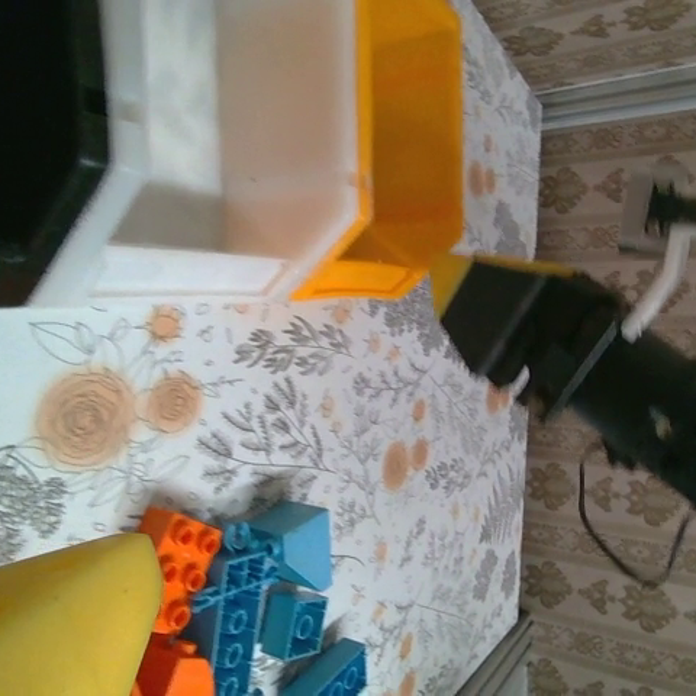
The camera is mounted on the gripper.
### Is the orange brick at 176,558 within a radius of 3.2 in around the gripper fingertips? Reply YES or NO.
NO

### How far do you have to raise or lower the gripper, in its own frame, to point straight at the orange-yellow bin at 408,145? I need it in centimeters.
up: 3.0 cm

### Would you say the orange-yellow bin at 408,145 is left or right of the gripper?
left

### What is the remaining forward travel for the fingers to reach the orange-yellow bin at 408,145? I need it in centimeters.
32.9 cm

